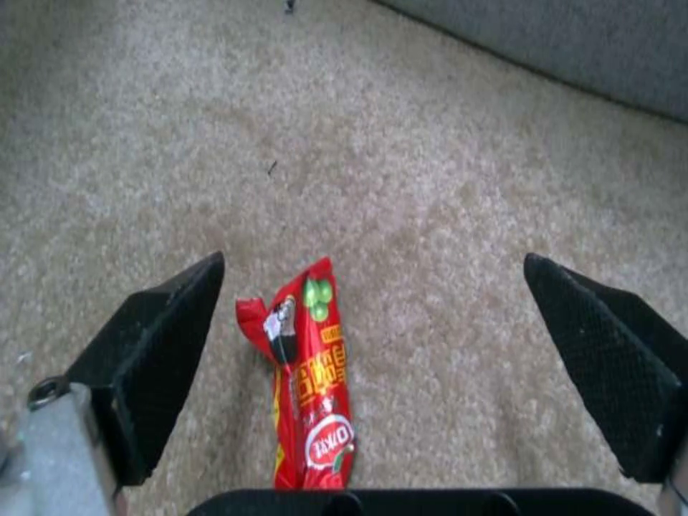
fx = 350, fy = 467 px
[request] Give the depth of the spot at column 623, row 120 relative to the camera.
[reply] The depth is 0.247 meters.
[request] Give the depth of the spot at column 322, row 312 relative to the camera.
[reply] The depth is 0.145 meters.
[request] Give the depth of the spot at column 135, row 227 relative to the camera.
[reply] The depth is 0.170 meters.
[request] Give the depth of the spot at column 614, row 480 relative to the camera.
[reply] The depth is 0.150 meters.
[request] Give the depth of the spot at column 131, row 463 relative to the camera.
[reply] The depth is 0.070 meters.
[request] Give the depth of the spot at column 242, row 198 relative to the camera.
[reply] The depth is 0.184 meters.
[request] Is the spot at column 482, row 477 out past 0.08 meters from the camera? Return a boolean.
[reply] True
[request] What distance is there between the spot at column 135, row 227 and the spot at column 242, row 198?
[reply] About 0.052 meters, straight-line.
